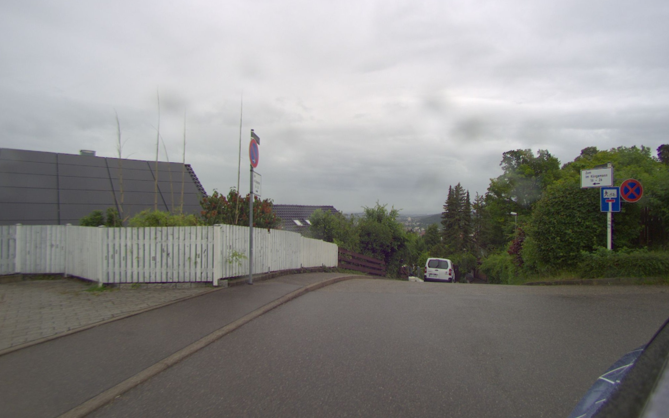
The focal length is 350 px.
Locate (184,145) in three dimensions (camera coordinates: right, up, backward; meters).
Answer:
(-2.95, 1.21, -6.82)

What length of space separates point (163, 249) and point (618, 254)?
10.4 m

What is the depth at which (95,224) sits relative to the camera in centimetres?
758

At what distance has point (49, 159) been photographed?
1388 cm

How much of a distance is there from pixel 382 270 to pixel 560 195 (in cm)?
1124

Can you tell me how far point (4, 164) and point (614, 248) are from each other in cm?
2000

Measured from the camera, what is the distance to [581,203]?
989cm

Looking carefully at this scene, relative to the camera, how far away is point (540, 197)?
448 inches

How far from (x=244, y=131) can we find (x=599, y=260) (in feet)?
30.0

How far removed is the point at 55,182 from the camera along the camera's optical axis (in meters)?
12.7

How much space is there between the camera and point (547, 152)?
76136 millimetres

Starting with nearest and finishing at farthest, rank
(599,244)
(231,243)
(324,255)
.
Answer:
(231,243)
(599,244)
(324,255)

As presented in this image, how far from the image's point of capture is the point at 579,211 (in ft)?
32.1

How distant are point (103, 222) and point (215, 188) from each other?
2.96 metres

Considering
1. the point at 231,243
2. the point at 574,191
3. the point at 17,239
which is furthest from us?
the point at 574,191

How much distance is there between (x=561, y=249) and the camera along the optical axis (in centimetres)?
1004

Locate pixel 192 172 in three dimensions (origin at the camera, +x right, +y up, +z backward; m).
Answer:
(-7.16, 1.80, -17.54)

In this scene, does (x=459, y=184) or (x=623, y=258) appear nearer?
(x=623, y=258)

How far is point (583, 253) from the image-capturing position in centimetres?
966

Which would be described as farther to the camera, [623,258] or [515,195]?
[515,195]

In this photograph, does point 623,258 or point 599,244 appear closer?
point 623,258

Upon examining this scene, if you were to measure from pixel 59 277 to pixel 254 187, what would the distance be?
15.3ft

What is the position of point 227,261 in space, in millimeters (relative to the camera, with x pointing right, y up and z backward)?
(-2043, -960, -6654)
